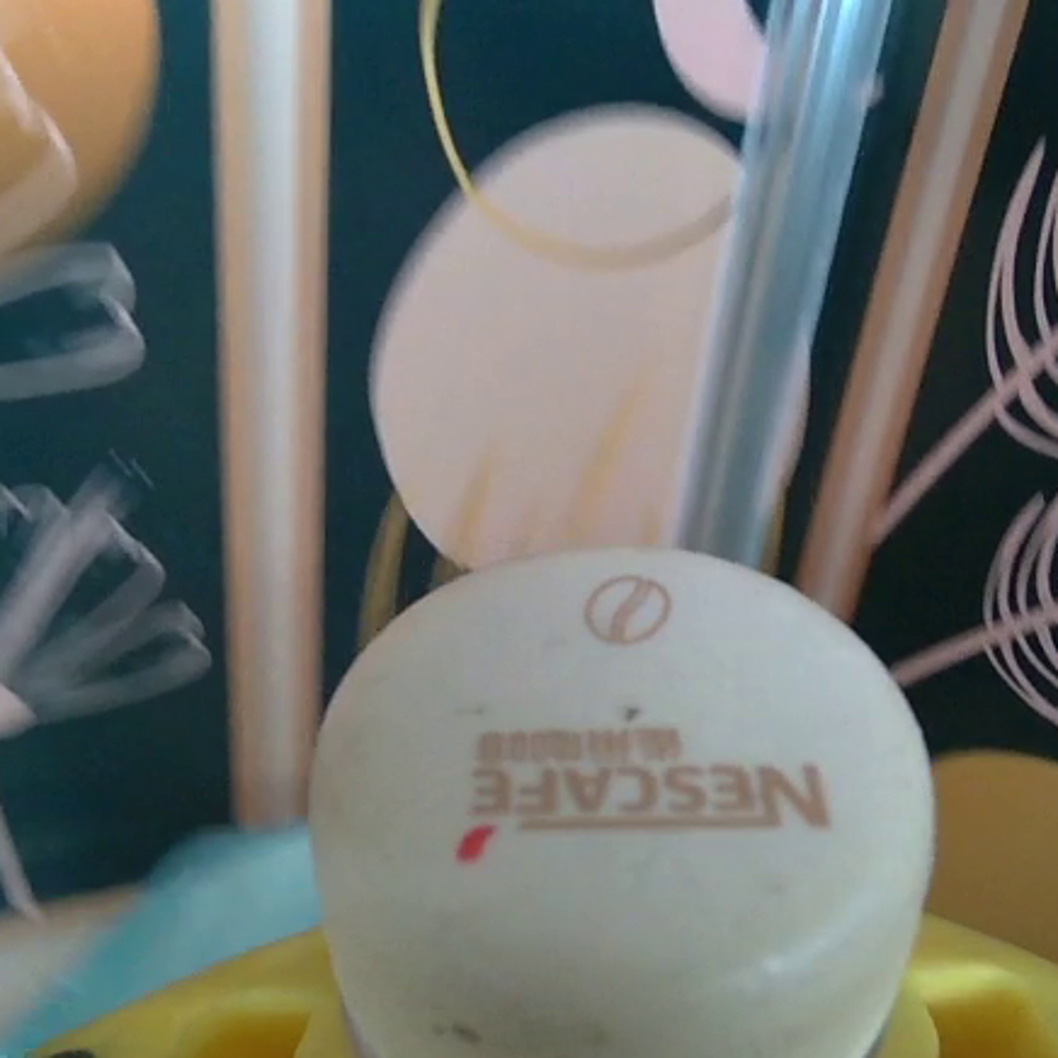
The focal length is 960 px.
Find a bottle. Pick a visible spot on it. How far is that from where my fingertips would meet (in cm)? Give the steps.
Where the fingertips would meet: pixel (600, 946), depth ~ 9.3 cm
Bottle: pixel (619, 782), depth ~ 6.1 cm
Ahead = object depth - fingertip depth = 6.1 - 9.3 = -3.2 cm
Right of the fingertips ~ 0.1 cm
Down from the fingertips ~ -2.2 cm
Distance = sqrt(ahead**2 + right**2 + down**2) = sqrt((-3.2)**2 + 0.1**2 + (-2.2)**2) = 3.9 cm
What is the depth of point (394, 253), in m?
0.428
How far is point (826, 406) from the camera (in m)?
0.505
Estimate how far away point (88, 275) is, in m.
0.377
